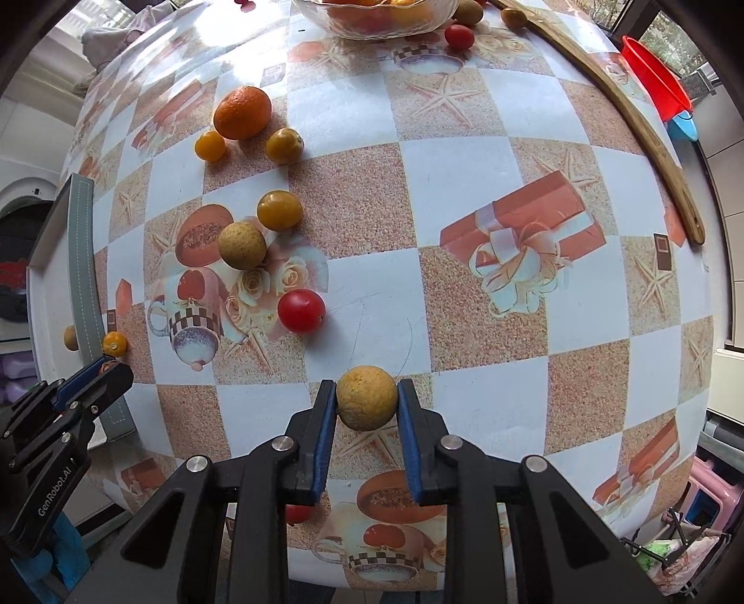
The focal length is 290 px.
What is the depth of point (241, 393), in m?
0.159
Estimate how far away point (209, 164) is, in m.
0.158
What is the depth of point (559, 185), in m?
0.124
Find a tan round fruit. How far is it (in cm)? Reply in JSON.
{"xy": [366, 397], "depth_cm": 10.4}
